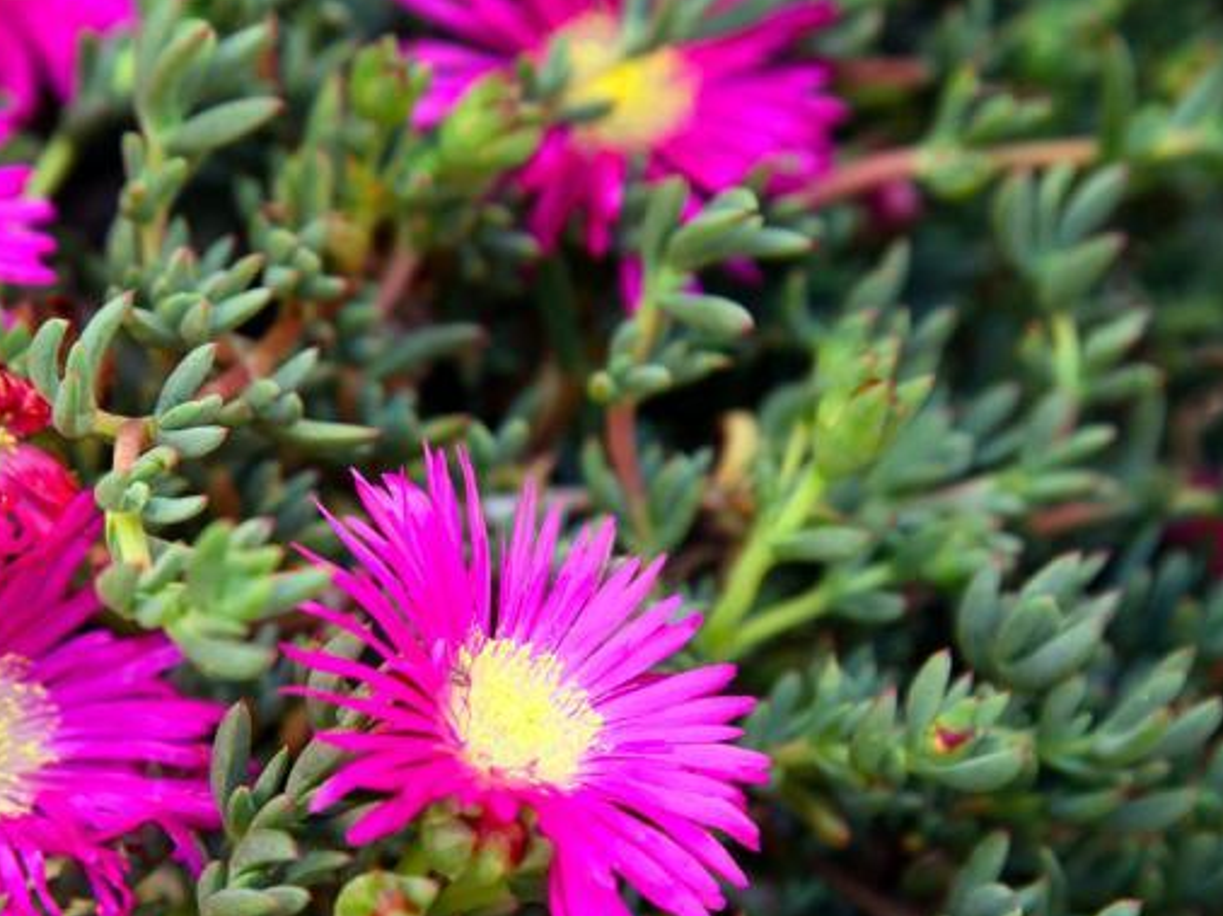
Need the closer of the plant stem seen at (934, 158) and the pink daisy-like flower seen at (532, 699) to the camera.
the pink daisy-like flower
Would you mind estimating how wide the pink daisy-like flower seen at (532, 699) is?
43 mm
